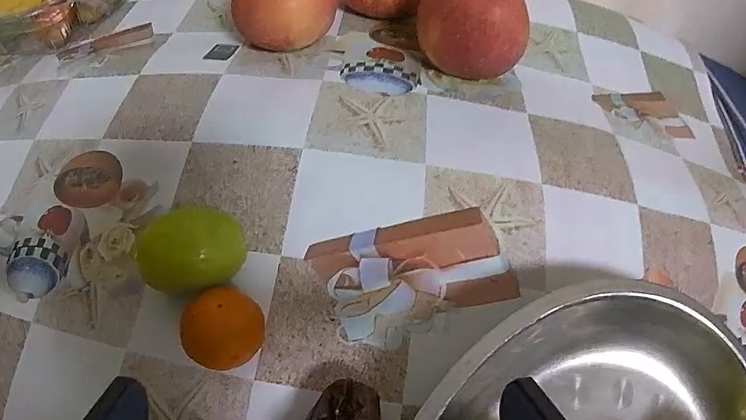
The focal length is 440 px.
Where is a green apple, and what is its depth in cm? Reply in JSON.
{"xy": [194, 249], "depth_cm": 18.2}
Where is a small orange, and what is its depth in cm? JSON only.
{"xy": [221, 323], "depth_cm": 17.3}
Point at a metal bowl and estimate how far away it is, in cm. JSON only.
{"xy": [638, 365], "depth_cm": 17.7}
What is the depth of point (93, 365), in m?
0.19
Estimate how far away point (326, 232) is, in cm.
21.7
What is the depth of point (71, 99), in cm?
27.3
